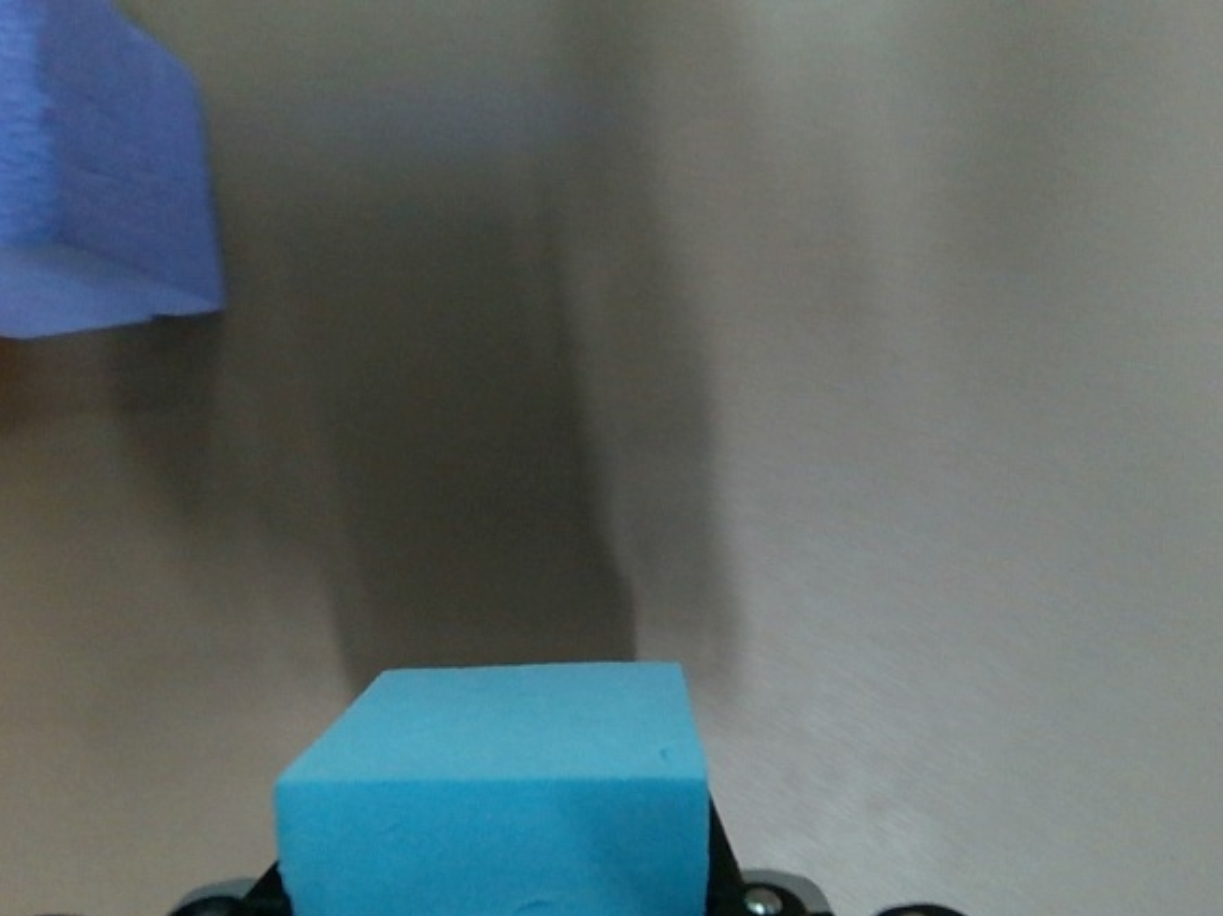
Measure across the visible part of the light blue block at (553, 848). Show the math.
Real size ~ 5.7 cm
Edge pixels: (280, 848), (706, 848)
Size in the image = 706 - 280 = 426 px
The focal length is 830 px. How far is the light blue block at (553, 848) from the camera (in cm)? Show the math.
Depth = focal length * real size / size in the image = 830 * 5.7 / 426 = 11.1 cm
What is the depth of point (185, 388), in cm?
21.0
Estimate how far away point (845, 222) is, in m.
0.196
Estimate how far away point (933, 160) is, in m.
0.193
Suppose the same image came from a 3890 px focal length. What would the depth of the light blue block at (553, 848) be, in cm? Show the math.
Depth = focal length * real size / size in the image = 3890 * 5.7 / 426 = 52.0 cm
